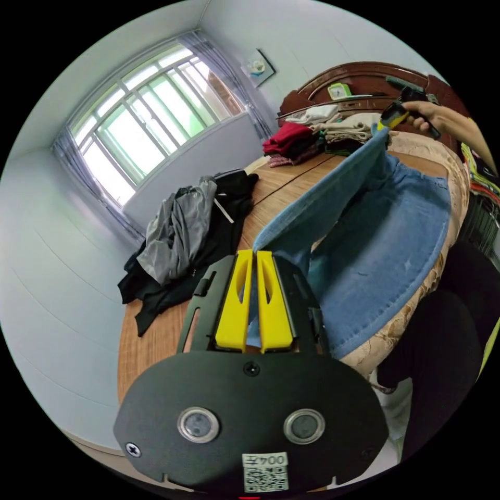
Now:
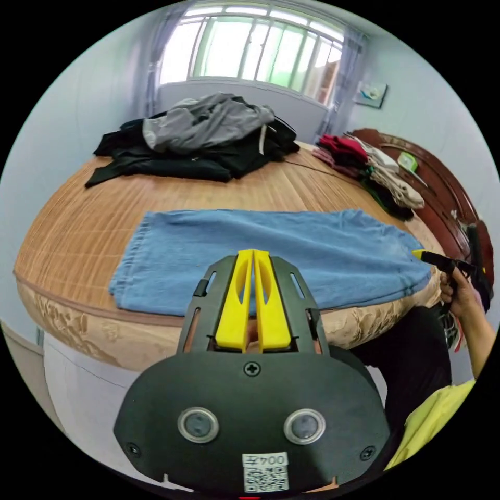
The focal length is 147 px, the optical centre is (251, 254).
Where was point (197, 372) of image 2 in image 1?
on the gripper
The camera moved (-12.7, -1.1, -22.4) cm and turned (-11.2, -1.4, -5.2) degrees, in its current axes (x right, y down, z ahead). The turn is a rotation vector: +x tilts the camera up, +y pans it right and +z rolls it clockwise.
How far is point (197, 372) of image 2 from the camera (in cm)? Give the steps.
Match in image 1: it moves with the camera, so can't triangulate
Depth ≈ 4.3 cm
